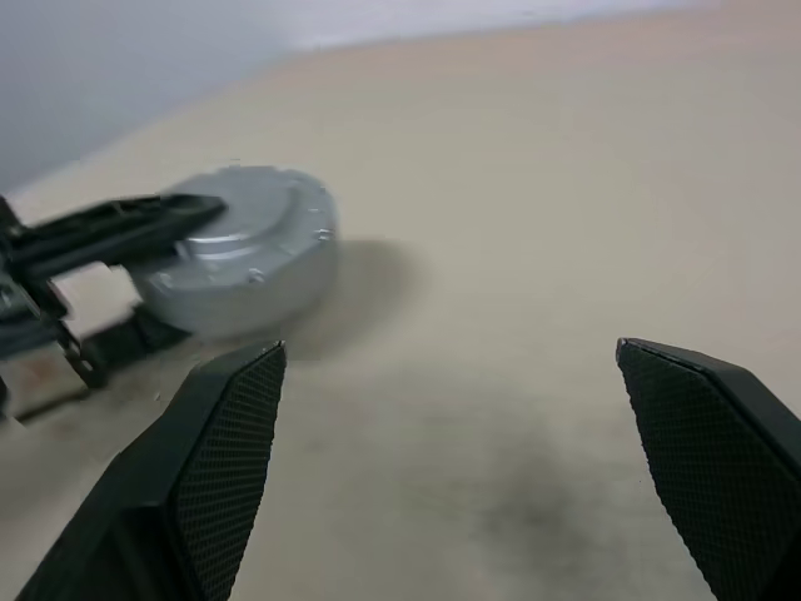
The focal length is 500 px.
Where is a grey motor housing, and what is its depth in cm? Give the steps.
Pixel: (259, 263)
Edge pixels: (132, 277), (336, 226)
Size in the image = sqrt((336 - 132)^2 + (277 - 226)^2) = 210 px
Actual size ≈ 7.8 cm
Depth = focal length * actual size / size in the image = 500 * 7.8 / 210 = 18.6 cm
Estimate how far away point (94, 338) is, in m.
0.190
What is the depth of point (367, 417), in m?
0.182
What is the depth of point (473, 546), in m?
0.139
